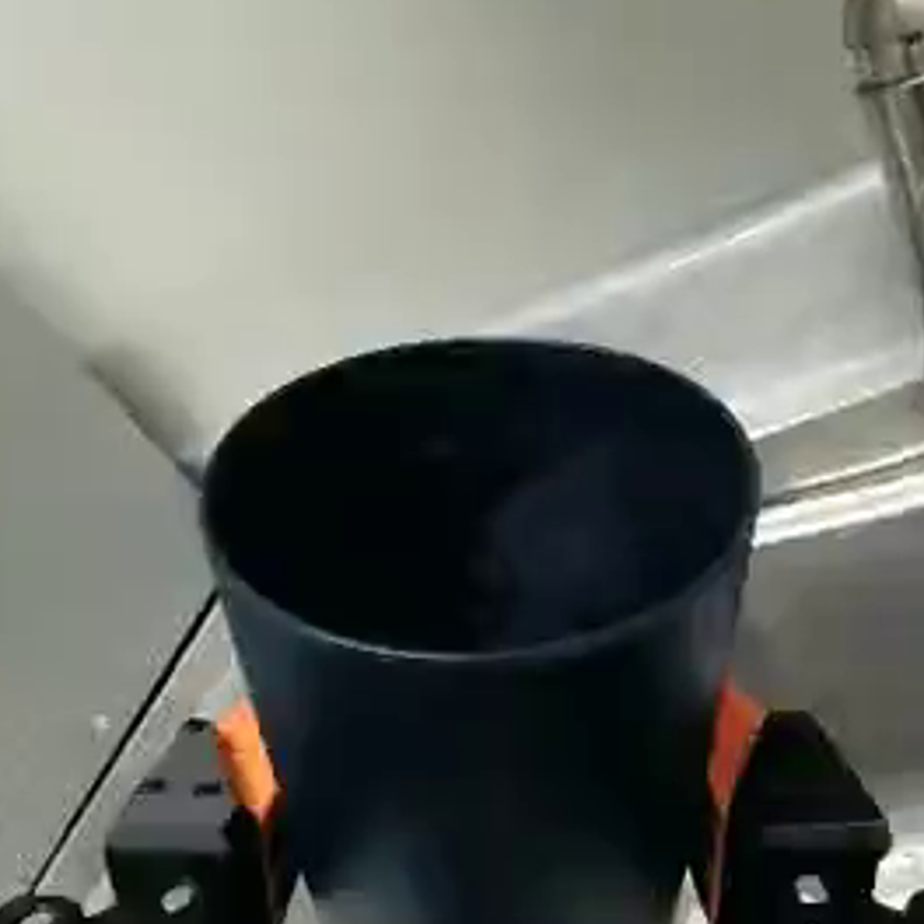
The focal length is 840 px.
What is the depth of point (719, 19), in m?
0.388
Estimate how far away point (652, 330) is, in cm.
47.3
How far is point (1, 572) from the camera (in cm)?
44.7
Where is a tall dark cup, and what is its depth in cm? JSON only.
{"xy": [481, 540], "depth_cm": 17.1}
